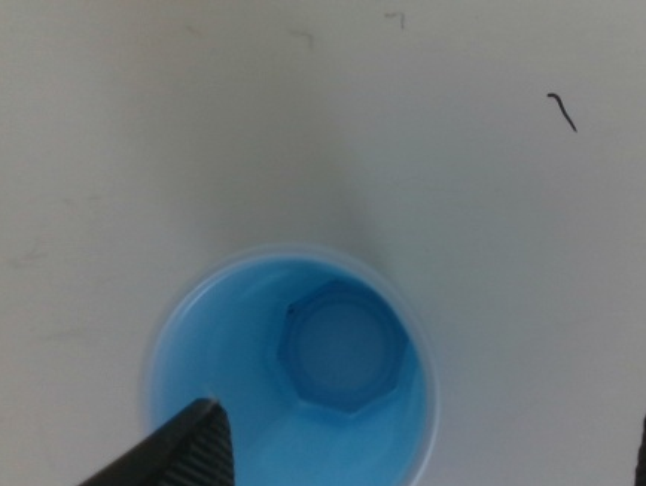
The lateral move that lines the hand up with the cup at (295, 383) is 4.5 centimeters left.
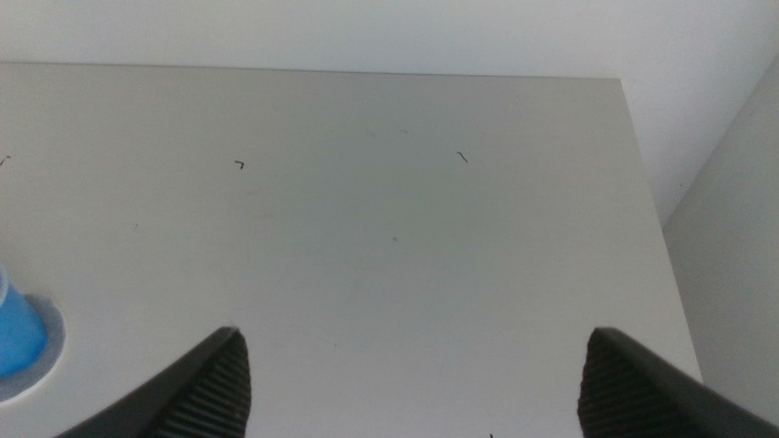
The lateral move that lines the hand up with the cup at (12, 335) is 27.1 centimeters left.
